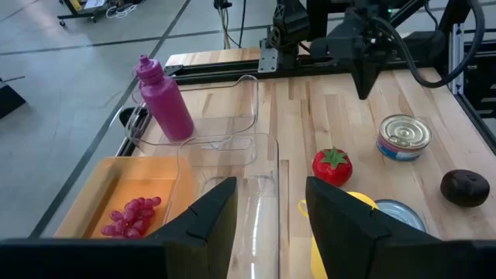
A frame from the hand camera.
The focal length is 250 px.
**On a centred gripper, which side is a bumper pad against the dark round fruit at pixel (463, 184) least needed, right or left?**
left

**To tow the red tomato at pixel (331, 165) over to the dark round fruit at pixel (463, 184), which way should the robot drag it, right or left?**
right

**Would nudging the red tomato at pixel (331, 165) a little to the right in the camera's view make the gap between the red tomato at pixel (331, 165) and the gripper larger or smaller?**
larger

